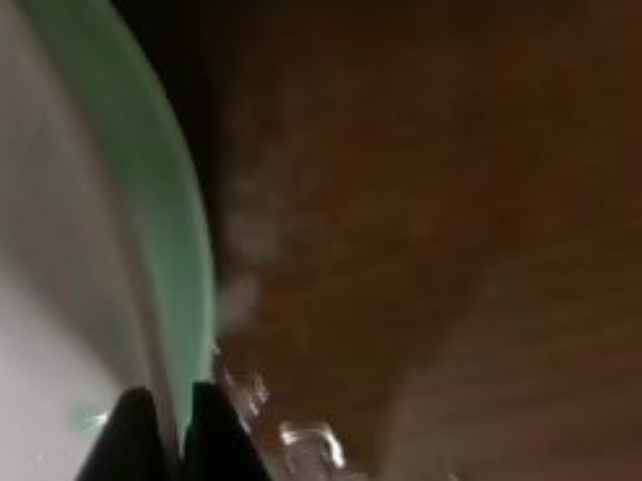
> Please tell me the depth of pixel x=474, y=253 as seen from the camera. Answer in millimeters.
Depth: 181 millimeters.
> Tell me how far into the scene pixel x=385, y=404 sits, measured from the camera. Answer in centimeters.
Roughly 19.1 centimeters from the viewpoint.
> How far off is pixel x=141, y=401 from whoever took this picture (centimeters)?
Roughly 8.7 centimeters from the viewpoint.
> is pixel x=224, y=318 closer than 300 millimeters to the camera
Yes.
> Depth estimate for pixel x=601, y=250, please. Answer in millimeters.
It's 186 millimeters away.
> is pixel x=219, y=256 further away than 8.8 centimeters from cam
Yes.
